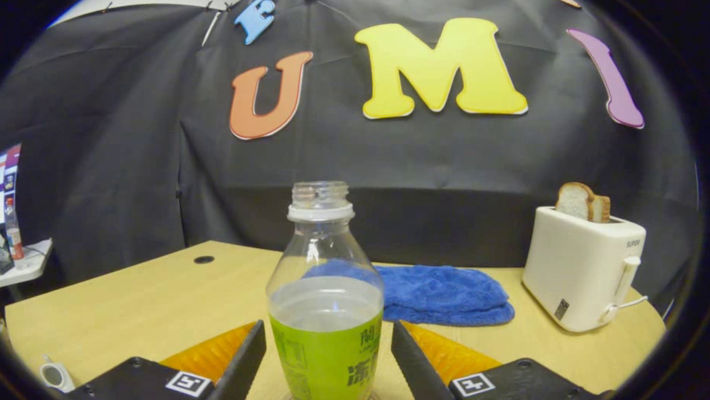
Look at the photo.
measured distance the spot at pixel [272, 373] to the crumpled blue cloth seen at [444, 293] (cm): 27.7
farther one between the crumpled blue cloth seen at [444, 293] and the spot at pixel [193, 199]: spot at pixel [193, 199]
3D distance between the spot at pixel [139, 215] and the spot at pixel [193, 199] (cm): 26.1
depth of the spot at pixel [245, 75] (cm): 71.5
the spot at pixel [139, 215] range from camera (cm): 71.3
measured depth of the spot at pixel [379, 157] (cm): 52.9
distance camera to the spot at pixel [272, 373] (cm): 18.9
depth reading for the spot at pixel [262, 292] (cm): 39.2
